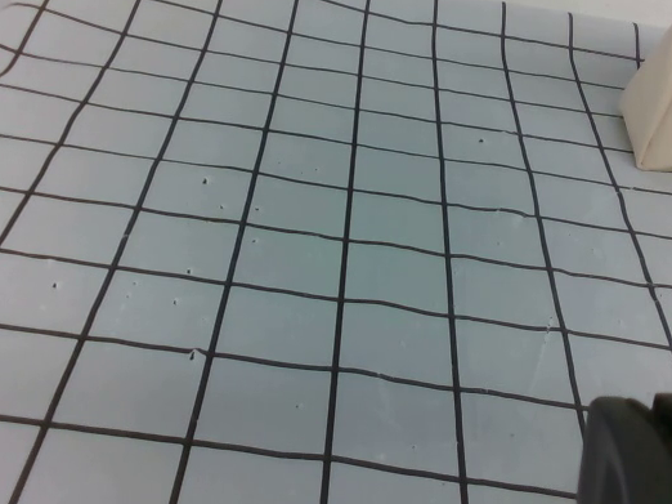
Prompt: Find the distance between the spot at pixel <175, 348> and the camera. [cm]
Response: 37.0 centimetres

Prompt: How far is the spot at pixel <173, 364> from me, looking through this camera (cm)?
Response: 36.4 centimetres

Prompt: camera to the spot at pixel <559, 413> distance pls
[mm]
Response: 376 millimetres

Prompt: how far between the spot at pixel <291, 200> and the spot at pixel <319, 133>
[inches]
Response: 3.0 inches

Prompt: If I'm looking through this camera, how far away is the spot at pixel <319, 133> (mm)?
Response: 523 millimetres

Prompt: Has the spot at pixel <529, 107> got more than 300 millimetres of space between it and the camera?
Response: Yes

